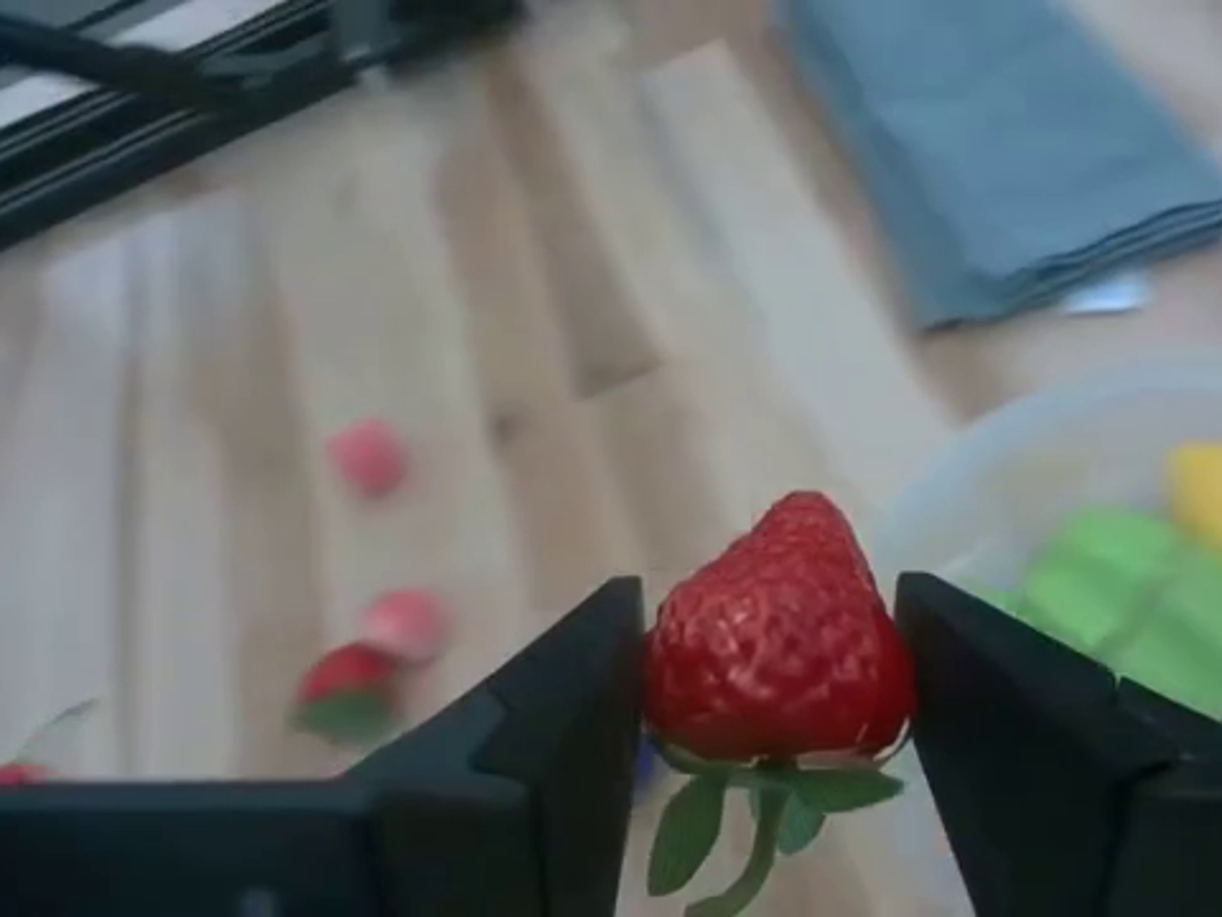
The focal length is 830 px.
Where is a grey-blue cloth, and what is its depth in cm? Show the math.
Pixel: (1042, 182)
Edge pixels: (867, 182), (1115, 63)
Apparent span = sqrt((1115 - 867)^2 + (182 - 63)^2) = 275 px
True span ≈ 11.8 cm
Depth = focal length * true span / apparent span = 830 * 11.8 / 275 = 35.6 cm
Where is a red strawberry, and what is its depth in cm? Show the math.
Pixel: (777, 658)
Edge pixels: (652, 631), (891, 621)
Apparent span = sqrt((891 - 652)^2 + (631 - 621)^2) = 239 px
True span ≈ 2.7 cm
Depth = focal length * true span / apparent span = 830 * 2.7 / 239 = 9.4 cm
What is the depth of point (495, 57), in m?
0.484
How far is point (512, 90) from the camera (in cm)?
46.7
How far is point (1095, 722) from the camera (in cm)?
6.5
